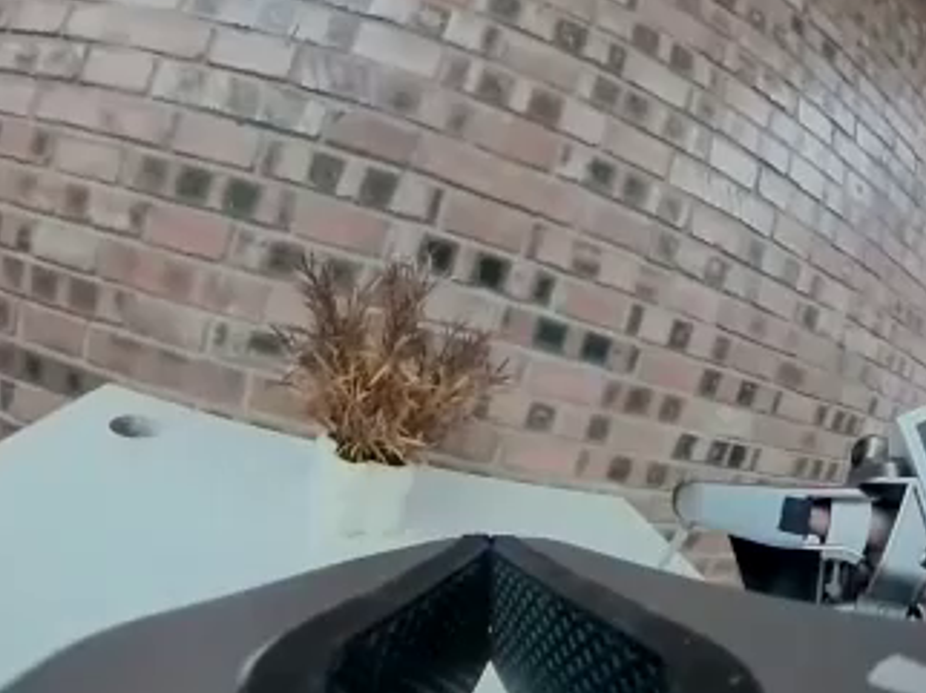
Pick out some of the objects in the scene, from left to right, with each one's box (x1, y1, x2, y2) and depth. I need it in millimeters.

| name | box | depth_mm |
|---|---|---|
| brown dried plant | [276, 256, 509, 466] | 349 |
| white plant pot | [311, 437, 414, 538] | 374 |

